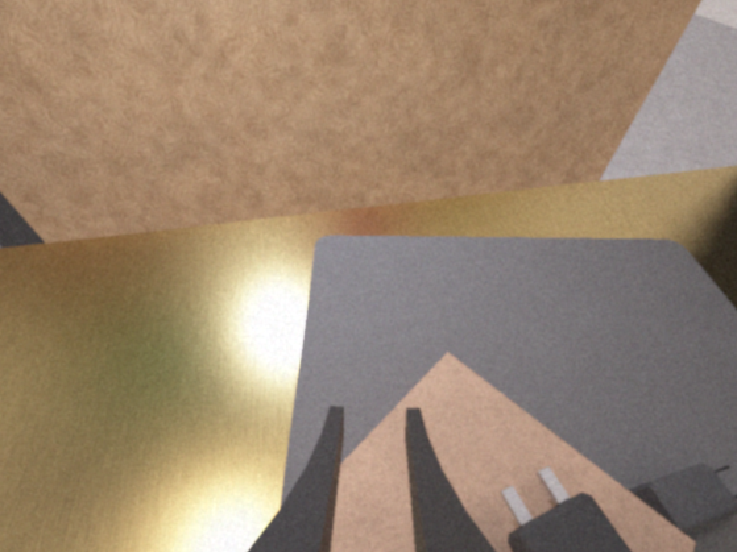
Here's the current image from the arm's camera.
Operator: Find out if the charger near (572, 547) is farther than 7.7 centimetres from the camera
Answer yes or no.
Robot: Yes.
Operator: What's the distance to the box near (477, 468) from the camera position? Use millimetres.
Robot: Estimated at 192 millimetres.
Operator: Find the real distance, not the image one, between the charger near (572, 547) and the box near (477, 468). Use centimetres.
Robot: ~5.1 centimetres
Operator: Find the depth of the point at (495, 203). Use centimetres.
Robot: About 39.4 centimetres from the camera.
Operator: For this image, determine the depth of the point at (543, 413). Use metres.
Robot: It's roughly 0.242 metres from the lens.
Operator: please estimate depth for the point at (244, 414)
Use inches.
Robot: I'd estimate 9.4 inches.
